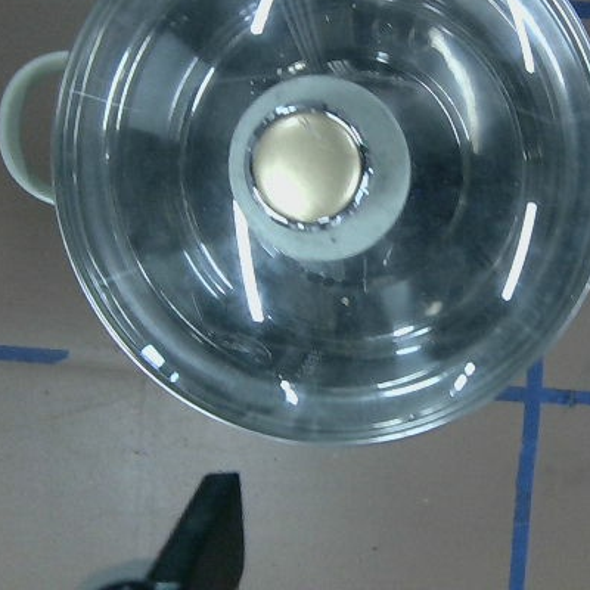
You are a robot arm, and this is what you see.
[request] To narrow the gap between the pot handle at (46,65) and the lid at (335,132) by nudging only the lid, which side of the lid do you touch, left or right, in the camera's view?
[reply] Right.
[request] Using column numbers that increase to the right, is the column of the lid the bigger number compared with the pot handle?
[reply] Yes.
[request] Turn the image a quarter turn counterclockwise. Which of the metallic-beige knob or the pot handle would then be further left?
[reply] The pot handle.
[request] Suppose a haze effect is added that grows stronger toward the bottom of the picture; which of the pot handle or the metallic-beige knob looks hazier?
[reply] The metallic-beige knob.
